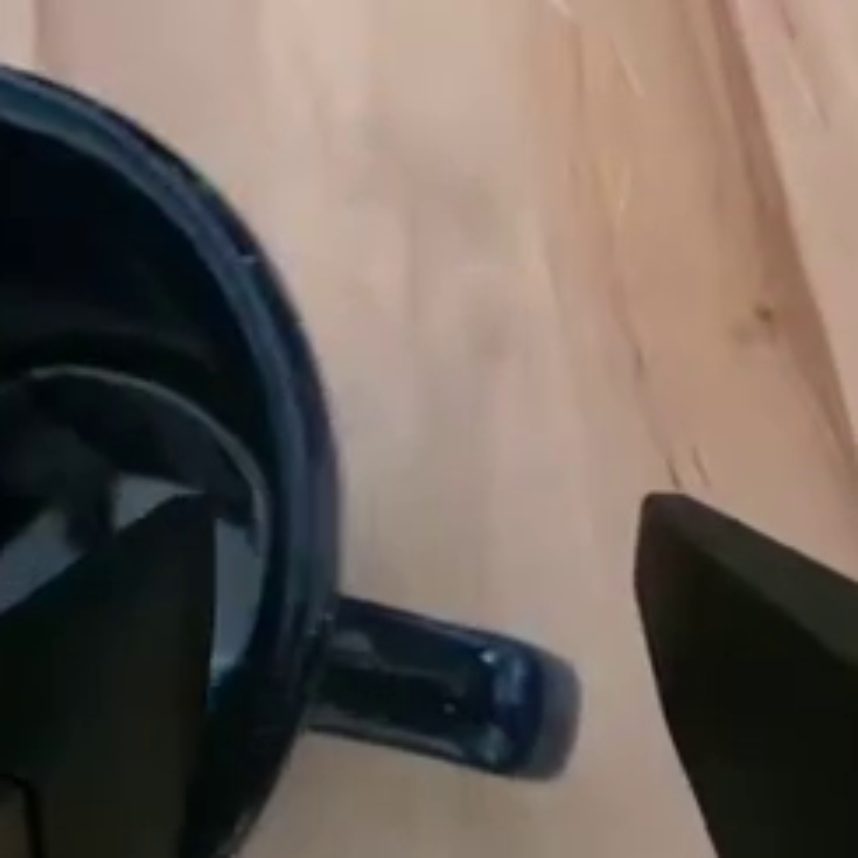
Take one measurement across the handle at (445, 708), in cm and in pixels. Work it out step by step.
Physical size: about 1.4 cm
Endpoints: (434, 756), (466, 627)
Size in pixels = sqrt((466 - 434)^2 + (756 - 627)^2) = 133 px
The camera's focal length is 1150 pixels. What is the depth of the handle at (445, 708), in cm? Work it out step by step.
Distance = focal length * physical size / size in pixels = 1150 * 1.4 / 133 = 12.1 cm
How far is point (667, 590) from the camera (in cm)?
9.9
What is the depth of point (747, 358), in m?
0.20
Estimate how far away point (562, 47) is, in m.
0.22
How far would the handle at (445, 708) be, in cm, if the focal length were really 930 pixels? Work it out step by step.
Distance = focal length * physical size / size in pixels = 930 * 1.4 / 133 = 9.8 cm
